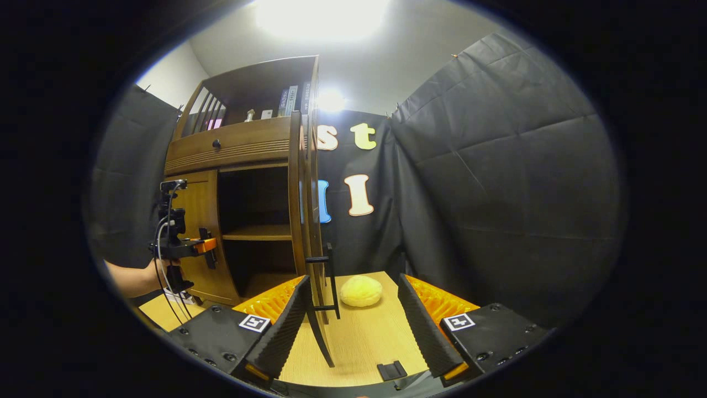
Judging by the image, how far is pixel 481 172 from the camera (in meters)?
0.505

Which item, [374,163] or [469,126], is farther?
[374,163]

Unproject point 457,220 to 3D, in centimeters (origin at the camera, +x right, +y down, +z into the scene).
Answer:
(43.4, 8.2, 65.6)

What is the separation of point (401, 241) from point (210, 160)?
1126 millimetres

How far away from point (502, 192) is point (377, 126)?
3.746ft

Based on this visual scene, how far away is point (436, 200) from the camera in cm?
80.5

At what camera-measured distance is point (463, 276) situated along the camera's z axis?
620mm

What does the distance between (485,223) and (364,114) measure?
128.0 centimetres

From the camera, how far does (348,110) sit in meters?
1.301

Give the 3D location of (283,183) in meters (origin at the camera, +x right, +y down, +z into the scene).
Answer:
(-0.327, -0.103, 0.761)

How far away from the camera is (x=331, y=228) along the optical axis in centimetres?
118.3

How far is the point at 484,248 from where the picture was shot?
0.509 meters

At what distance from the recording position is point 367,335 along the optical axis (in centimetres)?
42.3

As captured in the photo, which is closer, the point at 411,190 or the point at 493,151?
the point at 493,151

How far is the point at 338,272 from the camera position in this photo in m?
1.187

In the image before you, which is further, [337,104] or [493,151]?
[337,104]

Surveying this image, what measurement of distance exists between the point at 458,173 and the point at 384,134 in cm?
85.0

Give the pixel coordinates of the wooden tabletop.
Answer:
(364,343)
